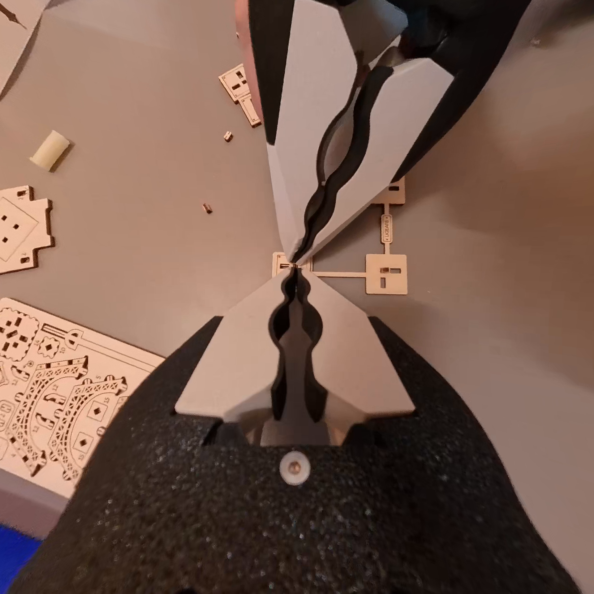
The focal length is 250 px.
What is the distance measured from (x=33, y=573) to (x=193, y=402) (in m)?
0.034

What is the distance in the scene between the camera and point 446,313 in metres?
0.155

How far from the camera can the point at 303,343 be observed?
0.506ft

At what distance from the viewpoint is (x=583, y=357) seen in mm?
149

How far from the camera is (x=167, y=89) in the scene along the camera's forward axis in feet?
0.585

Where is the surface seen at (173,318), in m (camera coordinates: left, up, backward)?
(0.079, -0.014, -0.158)

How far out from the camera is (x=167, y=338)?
0.157m

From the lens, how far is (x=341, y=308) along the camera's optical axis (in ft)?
0.335

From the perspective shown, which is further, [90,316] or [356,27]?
[90,316]

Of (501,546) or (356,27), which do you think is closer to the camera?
(501,546)

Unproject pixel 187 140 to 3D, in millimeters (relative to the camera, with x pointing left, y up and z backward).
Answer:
(76, 109, -173)

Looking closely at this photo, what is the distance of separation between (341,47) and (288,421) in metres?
0.172

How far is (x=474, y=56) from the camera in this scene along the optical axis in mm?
90

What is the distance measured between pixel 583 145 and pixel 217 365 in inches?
10.33

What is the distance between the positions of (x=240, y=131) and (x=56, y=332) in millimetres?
178

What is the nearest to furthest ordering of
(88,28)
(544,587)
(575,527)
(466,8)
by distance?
1. (544,587)
2. (466,8)
3. (575,527)
4. (88,28)

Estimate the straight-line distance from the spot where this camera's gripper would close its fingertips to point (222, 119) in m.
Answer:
0.124

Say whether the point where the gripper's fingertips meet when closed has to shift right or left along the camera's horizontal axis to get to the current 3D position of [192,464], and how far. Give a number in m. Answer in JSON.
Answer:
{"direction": "left", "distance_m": 0.021}

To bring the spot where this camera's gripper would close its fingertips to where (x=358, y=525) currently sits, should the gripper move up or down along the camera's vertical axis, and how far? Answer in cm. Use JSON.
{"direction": "down", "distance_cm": 5.4}

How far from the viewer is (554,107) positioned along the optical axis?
6.66 inches

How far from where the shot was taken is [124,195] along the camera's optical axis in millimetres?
169

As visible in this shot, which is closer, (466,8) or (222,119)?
(466,8)

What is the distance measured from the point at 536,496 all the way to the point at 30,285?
0.332 meters

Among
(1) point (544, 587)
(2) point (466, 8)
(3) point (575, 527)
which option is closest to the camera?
(1) point (544, 587)

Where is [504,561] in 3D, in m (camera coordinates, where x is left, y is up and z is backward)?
(-0.033, -0.042, -0.039)

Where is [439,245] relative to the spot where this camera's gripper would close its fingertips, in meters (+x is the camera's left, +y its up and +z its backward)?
(-0.092, 0.019, -0.007)

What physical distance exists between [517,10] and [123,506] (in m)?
0.173
